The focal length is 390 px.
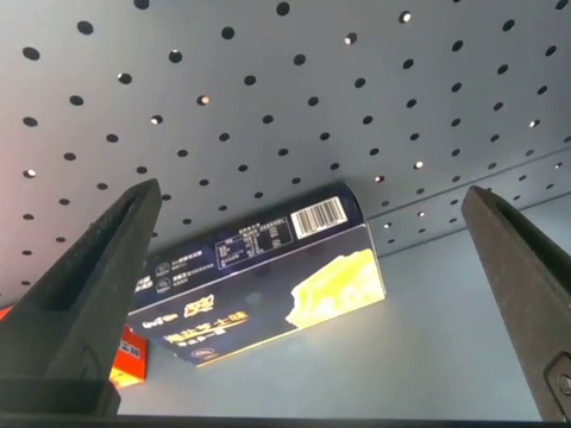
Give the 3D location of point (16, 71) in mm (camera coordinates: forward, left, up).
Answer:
(163, 112, 59)

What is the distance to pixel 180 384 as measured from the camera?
0.306 meters

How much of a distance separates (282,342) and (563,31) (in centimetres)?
25.9

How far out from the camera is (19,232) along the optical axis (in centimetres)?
22.9

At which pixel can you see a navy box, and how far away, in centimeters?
[257, 291], 24.5 centimeters

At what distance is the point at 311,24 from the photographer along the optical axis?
0.573 ft

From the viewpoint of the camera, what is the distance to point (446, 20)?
0.604 ft

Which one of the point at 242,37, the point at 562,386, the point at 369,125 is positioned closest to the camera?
the point at 562,386

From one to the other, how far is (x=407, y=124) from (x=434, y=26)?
5.5cm

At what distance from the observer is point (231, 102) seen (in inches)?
7.74

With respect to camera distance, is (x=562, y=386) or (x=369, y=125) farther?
(x=369, y=125)

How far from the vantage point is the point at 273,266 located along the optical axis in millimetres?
231

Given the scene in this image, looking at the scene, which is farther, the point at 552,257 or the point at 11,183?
the point at 11,183

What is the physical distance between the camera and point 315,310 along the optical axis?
0.282 metres

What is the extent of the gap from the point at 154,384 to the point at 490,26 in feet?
1.078

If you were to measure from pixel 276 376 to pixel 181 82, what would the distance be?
213 millimetres

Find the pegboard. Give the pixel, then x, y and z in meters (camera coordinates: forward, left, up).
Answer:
(293, 83), at (0.195, -0.004, 0.064)

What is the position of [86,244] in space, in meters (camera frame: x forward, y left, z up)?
(0.092, 0.047, -0.007)

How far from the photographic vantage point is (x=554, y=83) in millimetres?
223
